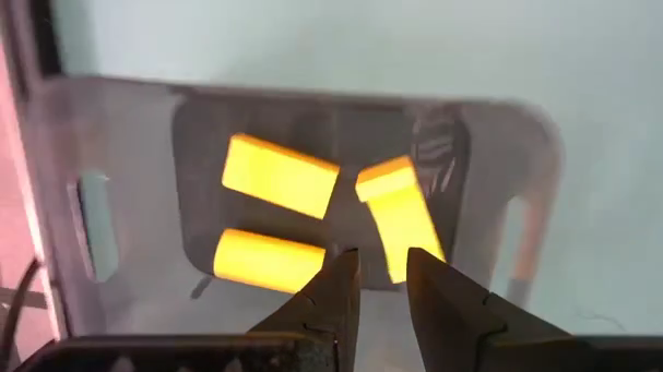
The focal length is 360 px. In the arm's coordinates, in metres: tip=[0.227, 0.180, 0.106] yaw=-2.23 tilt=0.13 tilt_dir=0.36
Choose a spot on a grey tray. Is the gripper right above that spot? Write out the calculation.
Grey tray: at (524, 196)
Spot straight below the gripper: (389, 196)
Gap right in the picture ≈ 0.079 m
Gap up in the picture ≈ -0.007 m
Picture right, in the arm's axes = (cos(yaw), sin(yaw)) = (cos(-2.23), sin(-2.23)) = (-0.612, -0.790)
Picture up, in the arm's axes = (-sin(yaw), cos(yaw)) = (0.790, -0.612)
Move = gap right × picture right + gap up × picture up = 0.079 × (-0.612, -0.790) + (-0.007) × (0.790, -0.612) = (-0.054, -0.058) m
New position = tip + move = (0.227, 0.180) + (-0.054, -0.058) = (0.173, 0.122) m
Length of the move = √((-0.054)² + (-0.058)²) = 0.079 m
Lined up (within 0.02 m)? 0.079 ≥ 0.02, so no
